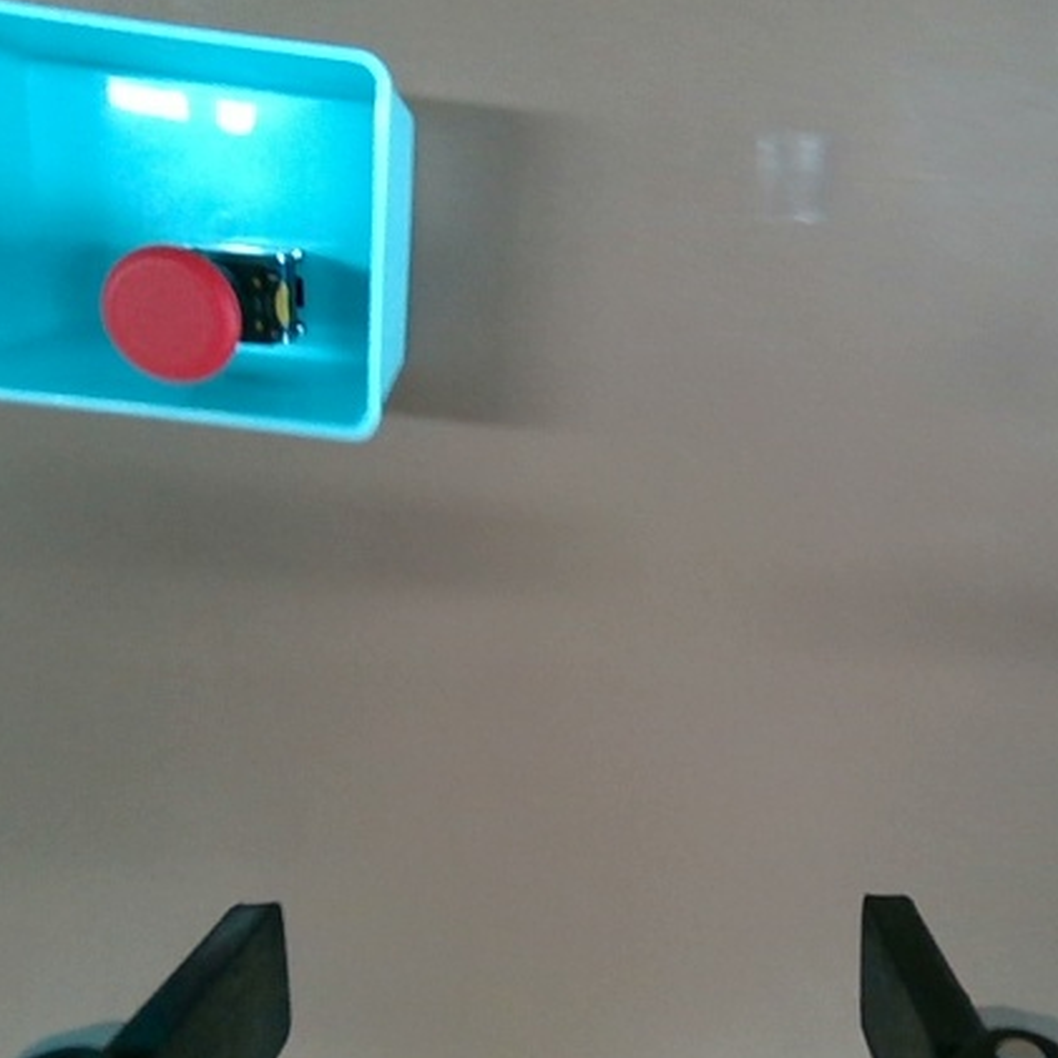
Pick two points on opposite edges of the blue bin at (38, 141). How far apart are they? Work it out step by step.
Physical span ≈ 11.0 cm
Opposite edges: (92, 408), (137, 21)
Span in the image = √((137 - 92)² + (408 - 21)²) = 390 px
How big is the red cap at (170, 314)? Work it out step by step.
Physical span ≈ 3.8 cm
Opposite edges: (104, 314), (239, 314)
Span in the image = 239 - 104 = 135 px
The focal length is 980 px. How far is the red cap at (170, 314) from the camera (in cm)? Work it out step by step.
Distance from the camera = focal length · physical span / span in the image = 980 · 3.8 / 135 = 27.6 cm
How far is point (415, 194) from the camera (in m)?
0.34
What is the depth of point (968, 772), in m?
0.43
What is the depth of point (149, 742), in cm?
41.2
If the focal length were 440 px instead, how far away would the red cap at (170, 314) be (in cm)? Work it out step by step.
Distance from the camera = focal length · physical span / span in the image = 440 · 3.8 / 135 = 12.4 cm
